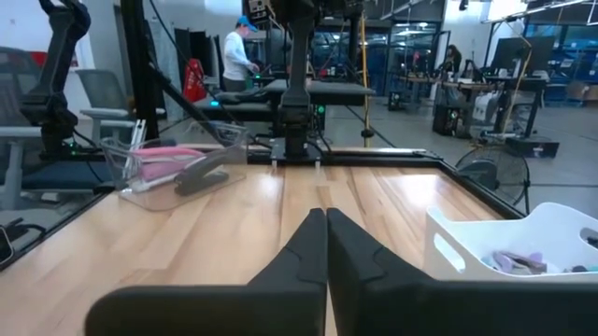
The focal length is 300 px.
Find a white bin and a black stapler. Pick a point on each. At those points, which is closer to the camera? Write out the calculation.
White bin: at (563, 242), depth ≈ 38.0 cm
Black stapler: at (193, 180), depth ≈ 59.3 cm
Depths: 38.0 < 59.3
Closer to the camera: white bin
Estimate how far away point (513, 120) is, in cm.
455.8
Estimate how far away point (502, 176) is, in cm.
224.1
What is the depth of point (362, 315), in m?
0.063
